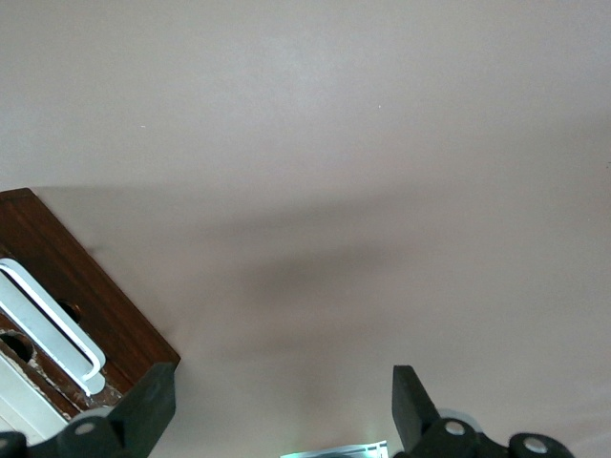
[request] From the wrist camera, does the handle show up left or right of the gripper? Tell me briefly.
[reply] To reach the handle, the hand has to go left.
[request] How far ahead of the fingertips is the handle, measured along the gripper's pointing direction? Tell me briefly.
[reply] Looking down the gripper's axis, the fingertips are behind the handle by 258 millimetres.
